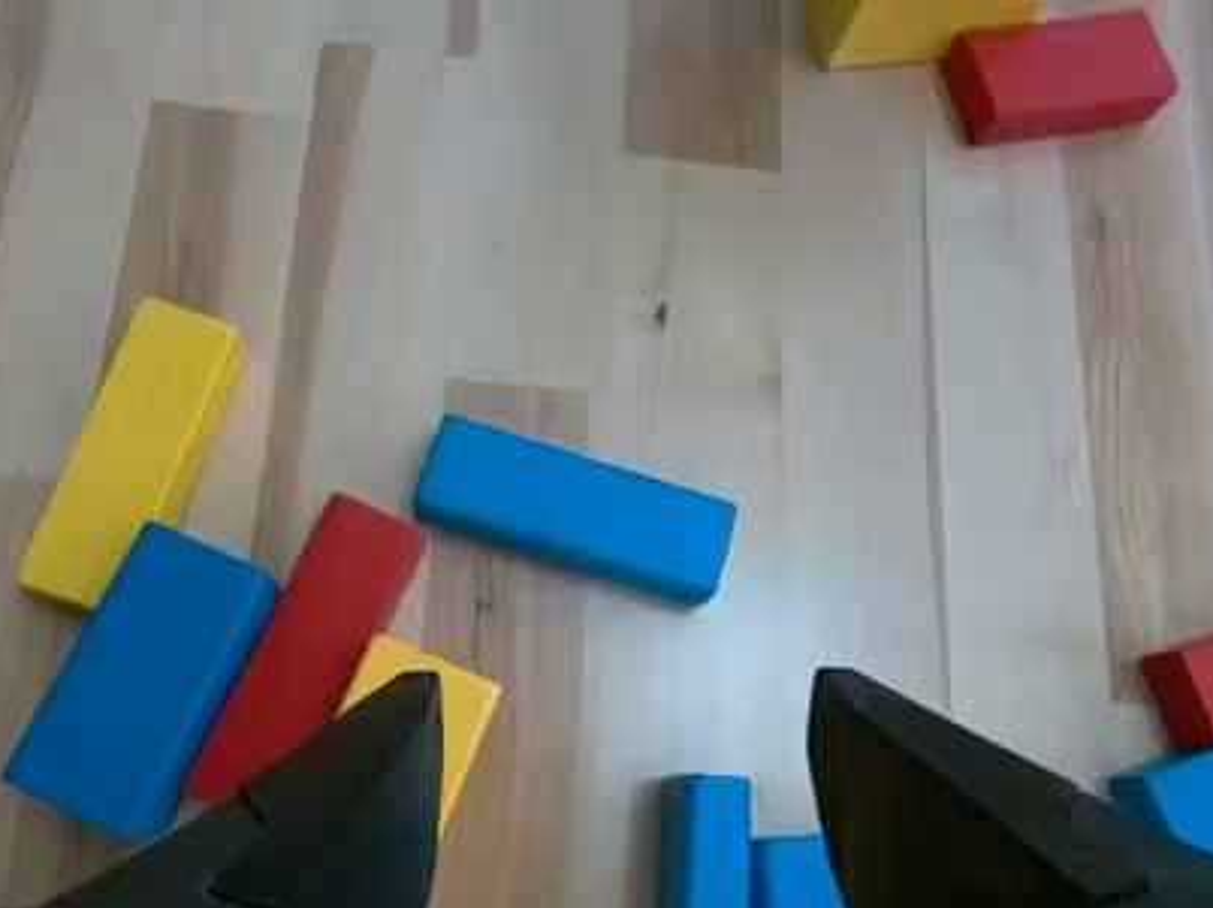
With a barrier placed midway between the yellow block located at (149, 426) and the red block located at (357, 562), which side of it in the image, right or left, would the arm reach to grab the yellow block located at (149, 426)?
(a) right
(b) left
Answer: b
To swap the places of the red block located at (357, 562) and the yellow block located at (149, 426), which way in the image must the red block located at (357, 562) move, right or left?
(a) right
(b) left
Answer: b
